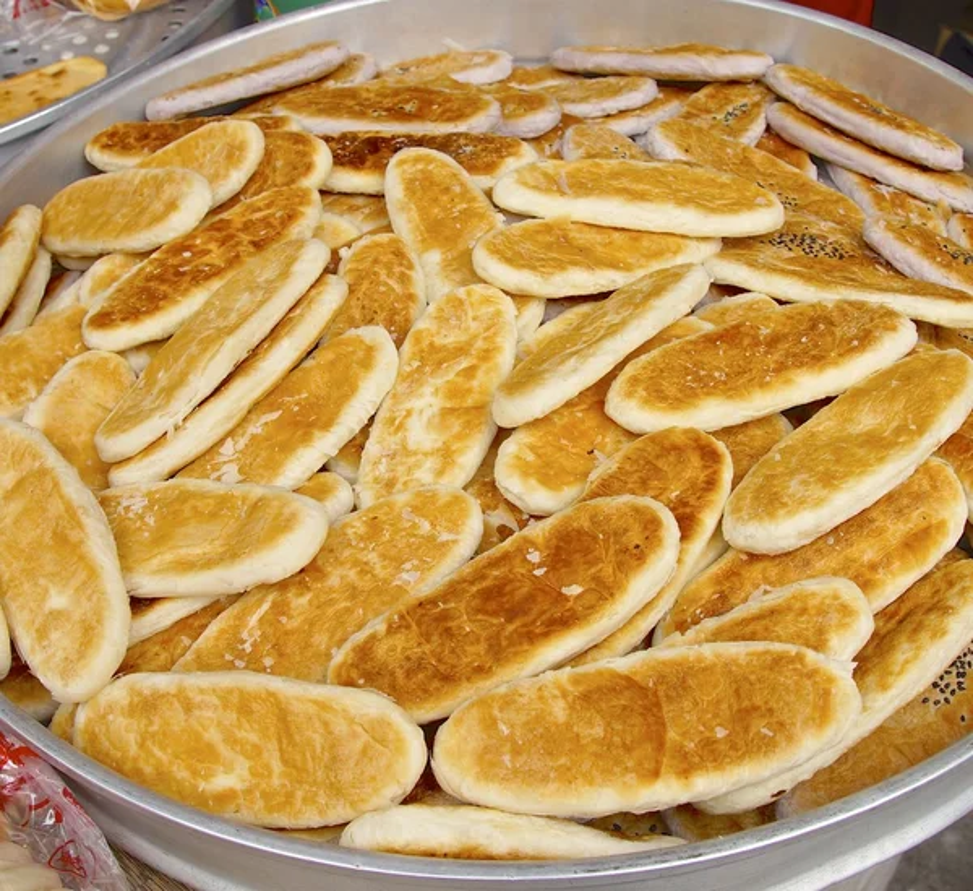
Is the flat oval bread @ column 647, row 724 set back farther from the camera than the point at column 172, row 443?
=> no
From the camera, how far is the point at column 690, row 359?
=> 82.3 cm
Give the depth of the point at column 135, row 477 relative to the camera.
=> 80.8 cm
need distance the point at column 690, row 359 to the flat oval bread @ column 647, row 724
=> 21.6 cm
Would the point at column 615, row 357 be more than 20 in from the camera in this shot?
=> yes
